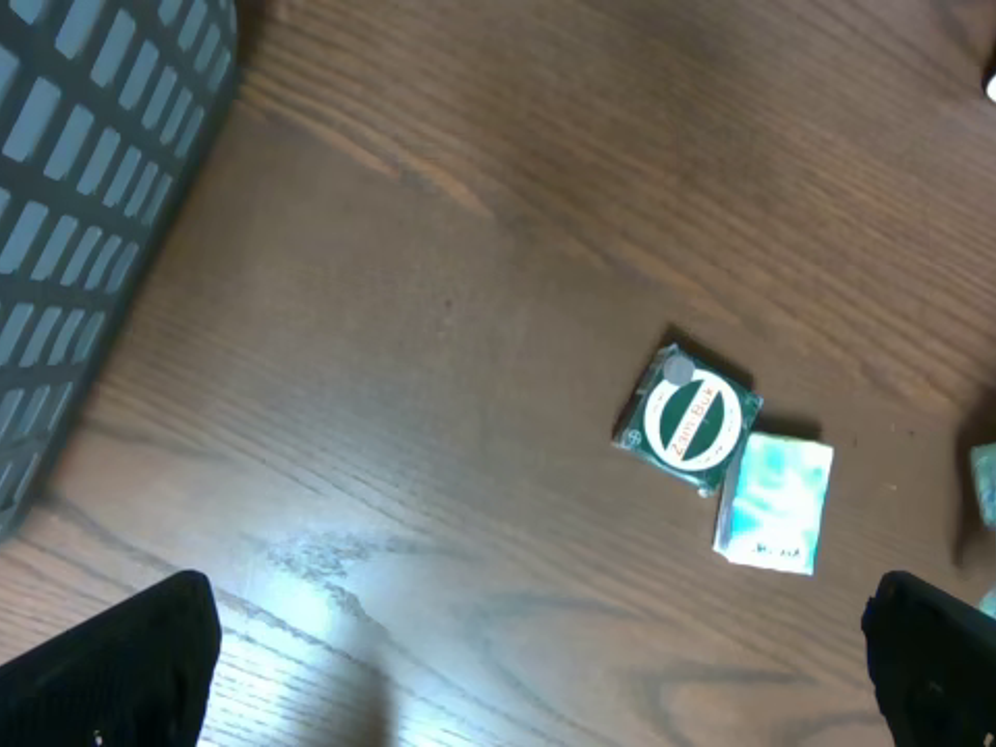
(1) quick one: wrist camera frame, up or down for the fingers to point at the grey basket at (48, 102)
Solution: Up.
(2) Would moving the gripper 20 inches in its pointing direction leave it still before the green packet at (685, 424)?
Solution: No.
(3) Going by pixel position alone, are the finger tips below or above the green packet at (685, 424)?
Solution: Below.
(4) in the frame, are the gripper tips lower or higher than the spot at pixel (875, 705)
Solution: Higher.
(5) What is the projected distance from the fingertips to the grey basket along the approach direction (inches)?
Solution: 6.2 inches.
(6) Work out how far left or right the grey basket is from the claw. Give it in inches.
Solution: Left 6.1 inches.
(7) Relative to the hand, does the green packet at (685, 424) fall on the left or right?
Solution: Right.
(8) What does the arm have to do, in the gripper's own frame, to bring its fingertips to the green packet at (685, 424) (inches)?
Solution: Right 3.3 inches, then down 4.7 inches, then forward 10.1 inches.
